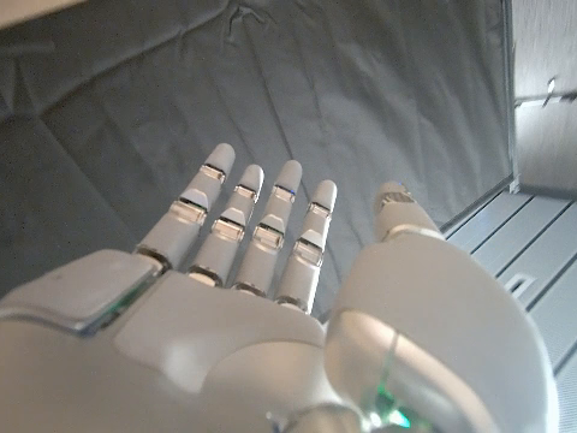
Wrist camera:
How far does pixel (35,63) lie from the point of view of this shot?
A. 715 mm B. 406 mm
B
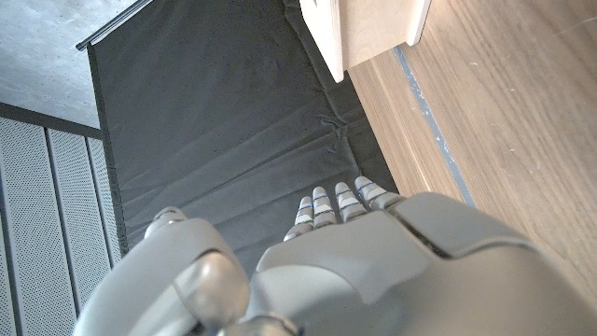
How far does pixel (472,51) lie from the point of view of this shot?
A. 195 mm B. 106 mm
A
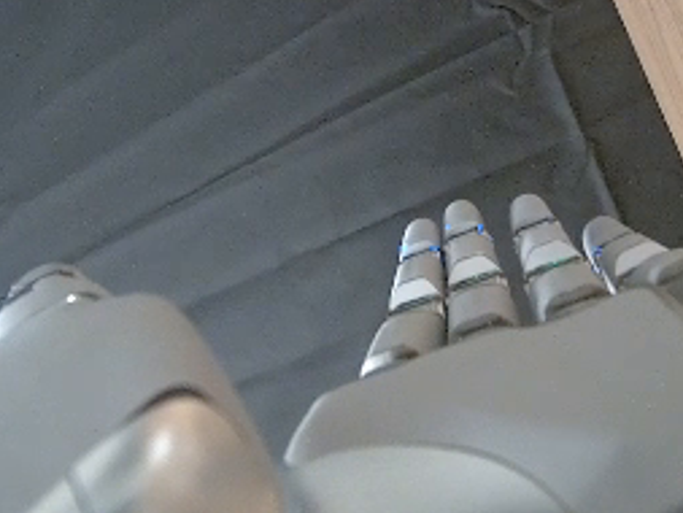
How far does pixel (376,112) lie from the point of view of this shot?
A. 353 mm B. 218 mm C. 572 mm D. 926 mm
C
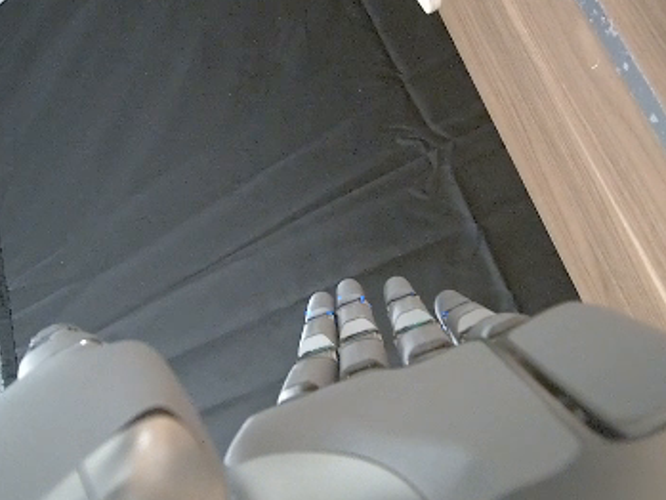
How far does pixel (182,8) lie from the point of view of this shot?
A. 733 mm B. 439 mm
A
